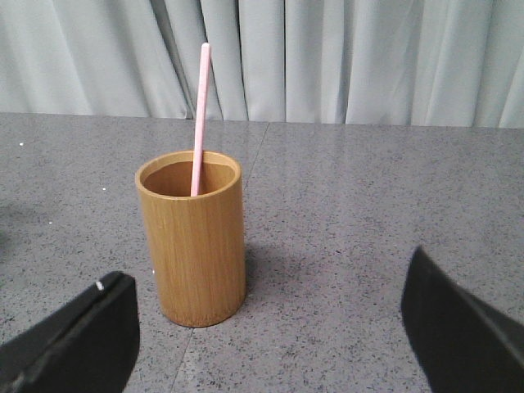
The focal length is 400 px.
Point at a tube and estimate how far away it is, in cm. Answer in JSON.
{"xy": [195, 246], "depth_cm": 30.0}
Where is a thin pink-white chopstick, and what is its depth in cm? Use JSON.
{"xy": [200, 114], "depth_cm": 32.4}
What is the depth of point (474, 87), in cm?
66.0
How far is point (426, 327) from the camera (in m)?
0.101
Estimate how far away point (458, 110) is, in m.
0.684
